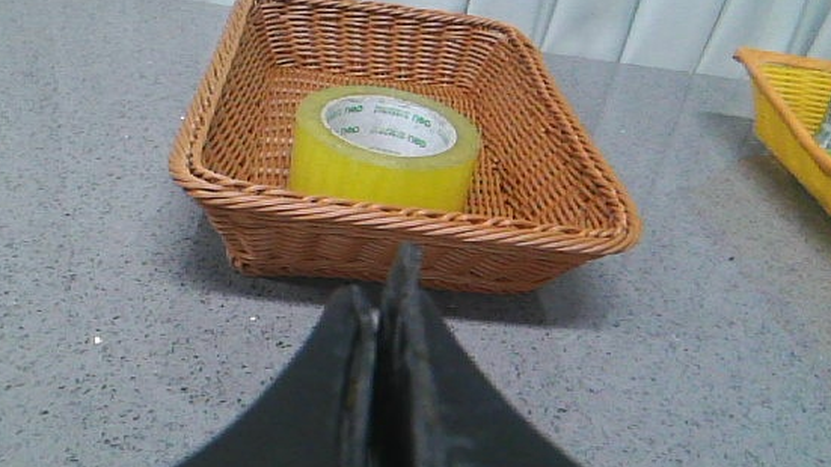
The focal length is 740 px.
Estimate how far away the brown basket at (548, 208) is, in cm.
42.9
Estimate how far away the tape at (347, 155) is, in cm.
41.9
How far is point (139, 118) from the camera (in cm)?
52.9
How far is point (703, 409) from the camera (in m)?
0.365
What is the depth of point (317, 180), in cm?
40.6
